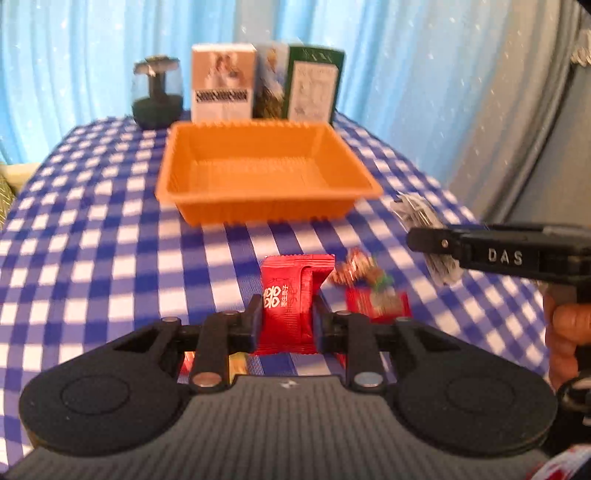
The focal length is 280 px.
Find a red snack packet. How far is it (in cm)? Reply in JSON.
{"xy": [290, 279], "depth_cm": 14.7}
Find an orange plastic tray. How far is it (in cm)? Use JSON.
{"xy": [251, 170], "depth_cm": 44.4}
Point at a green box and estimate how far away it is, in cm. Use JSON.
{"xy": [298, 79], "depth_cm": 47.2}
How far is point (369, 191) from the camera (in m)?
0.335
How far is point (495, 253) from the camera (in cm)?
12.0
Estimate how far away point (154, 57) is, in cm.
47.4
